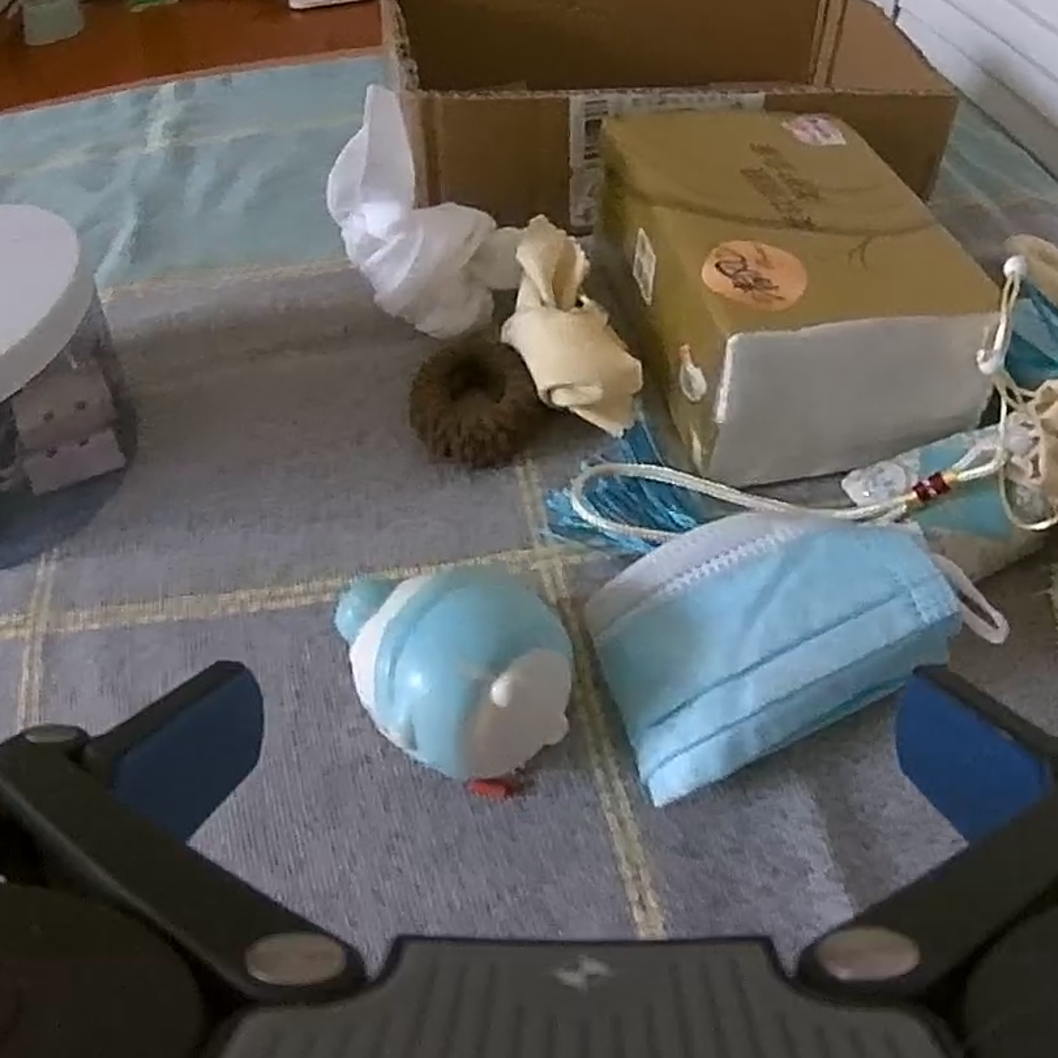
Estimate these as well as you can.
Input: Before I do anything, I need to know how wide the blue round toy is. Give it in mm. Roughly is fine. Leave out the unit.
Output: 46
Input: Need to know the nearer one: the blue round toy or the brown scrunchie at column 479, row 410.
Output: blue round toy
Input: Estimate the brown scrunchie at column 479, row 410's real width, not how big it looks in the image. Give it in mm. Roughly is fine. Leave out the unit.
Output: 38
Input: If I'm looking through this camera, how far away is the wooden nightstand, in mm? Roughly is fine. Leave out the unit.
Output: 693
Input: Q: distance between the blue round toy at column 458, row 658 and the cardboard box at column 805, row 322, in mm? Roughly is fine. Leave out the unit.
Output: 126
